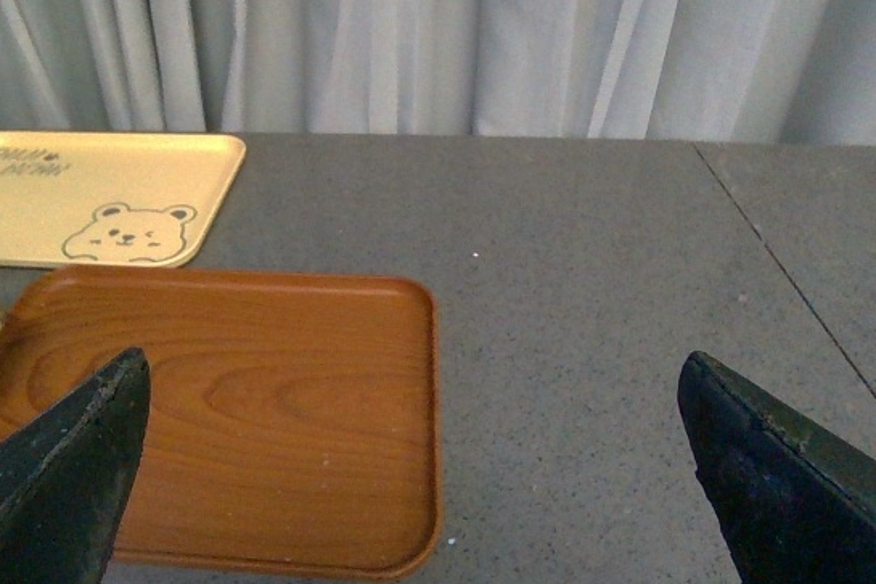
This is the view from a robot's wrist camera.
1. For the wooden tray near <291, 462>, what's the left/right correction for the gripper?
Roughly 4.9 centimetres to the left for the wooden tray near <291, 462>.
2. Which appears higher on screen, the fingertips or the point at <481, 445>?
The fingertips are higher in the photo.
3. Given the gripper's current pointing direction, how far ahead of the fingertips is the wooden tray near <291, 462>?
I'd say 17.0 centimetres.
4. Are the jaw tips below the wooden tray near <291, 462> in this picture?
No.
